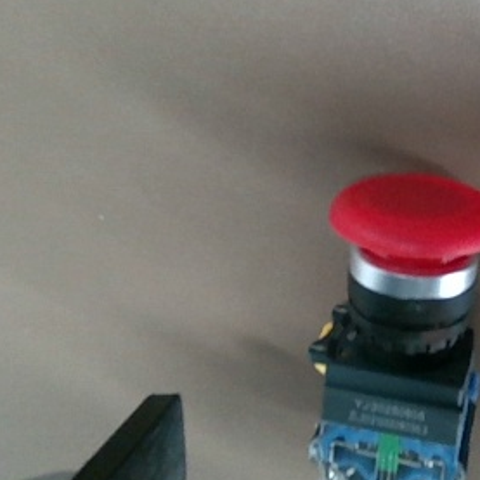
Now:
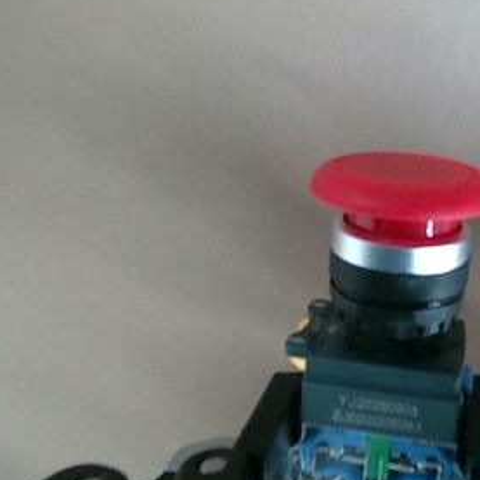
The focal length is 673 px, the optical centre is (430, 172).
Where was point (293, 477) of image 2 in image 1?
on the gripper
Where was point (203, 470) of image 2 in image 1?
on the gripper
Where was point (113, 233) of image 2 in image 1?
[74, 173]
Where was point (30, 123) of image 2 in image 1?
out of view
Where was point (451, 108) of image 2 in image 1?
out of view
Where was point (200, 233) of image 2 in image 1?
[169, 165]
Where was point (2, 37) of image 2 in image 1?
out of view
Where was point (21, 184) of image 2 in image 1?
out of view
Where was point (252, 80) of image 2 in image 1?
out of view
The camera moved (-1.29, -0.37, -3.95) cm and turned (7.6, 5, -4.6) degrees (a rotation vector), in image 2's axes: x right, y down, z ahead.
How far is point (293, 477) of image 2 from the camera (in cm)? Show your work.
Same point in image 1: it moves with the camera, so can't triangulate
Depth by eye ≈ 14.8 cm
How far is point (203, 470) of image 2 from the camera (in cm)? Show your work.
Same point in image 1: it moves with the camera, so can't triangulate
Depth by eye ≈ 11.6 cm
